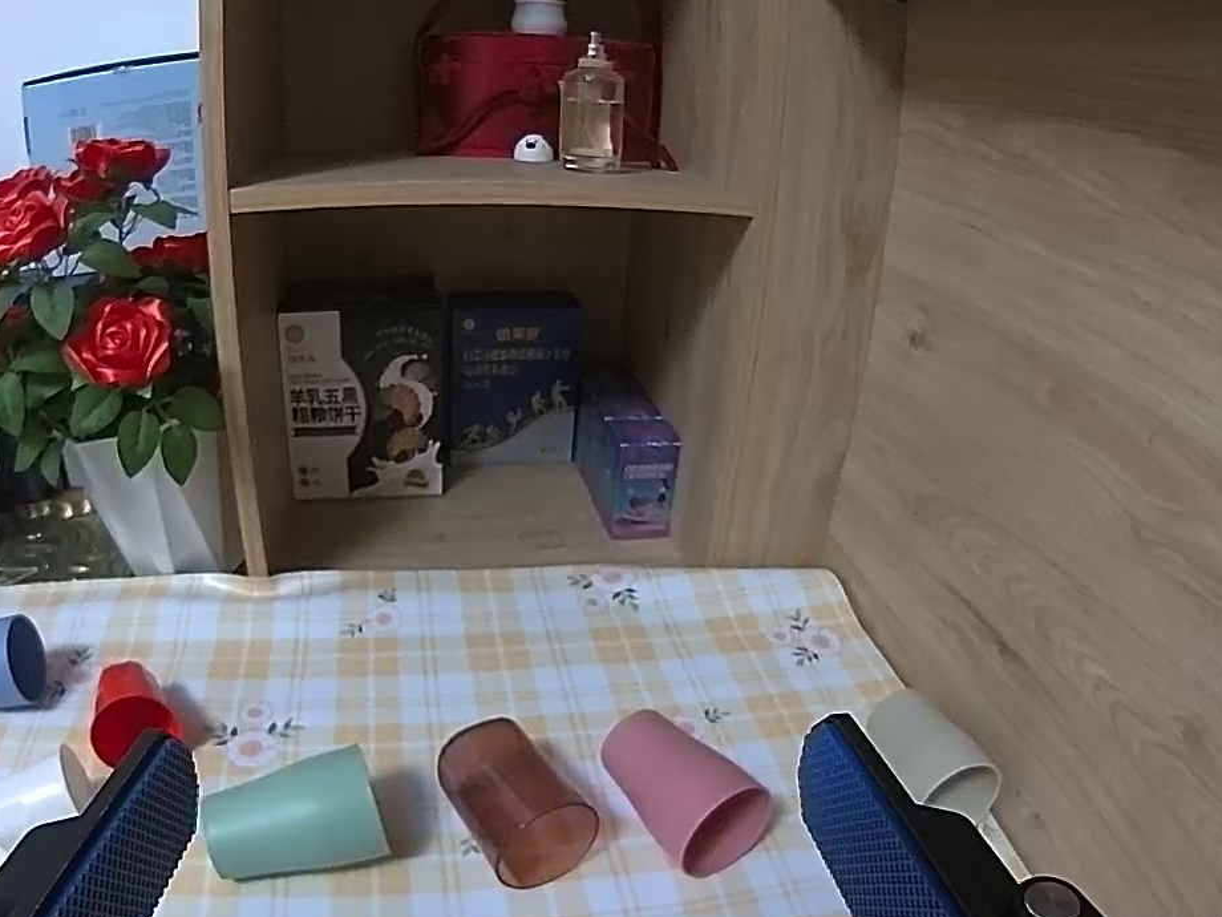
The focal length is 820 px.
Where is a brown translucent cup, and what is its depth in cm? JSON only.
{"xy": [529, 823], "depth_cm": 43.9}
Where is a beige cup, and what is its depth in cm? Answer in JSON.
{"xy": [935, 756], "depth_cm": 47.7}
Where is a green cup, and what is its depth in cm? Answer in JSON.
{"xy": [307, 816], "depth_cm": 44.8}
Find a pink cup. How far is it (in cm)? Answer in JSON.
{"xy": [699, 804], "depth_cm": 45.5}
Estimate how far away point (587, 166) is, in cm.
65.7
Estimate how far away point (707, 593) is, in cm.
74.5
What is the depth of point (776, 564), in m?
0.792
